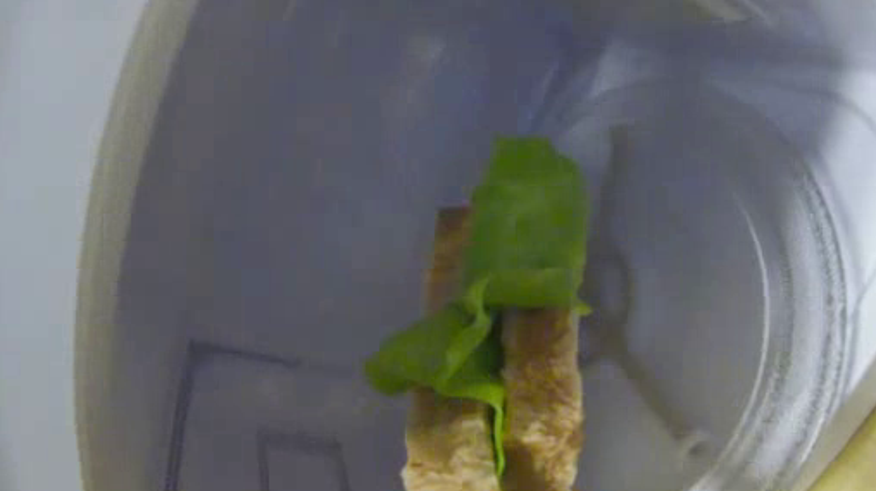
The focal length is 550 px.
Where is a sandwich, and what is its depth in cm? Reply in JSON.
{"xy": [485, 360], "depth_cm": 11.0}
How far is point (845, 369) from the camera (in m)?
0.136
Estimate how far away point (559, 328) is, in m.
0.115
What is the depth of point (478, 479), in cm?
9.5
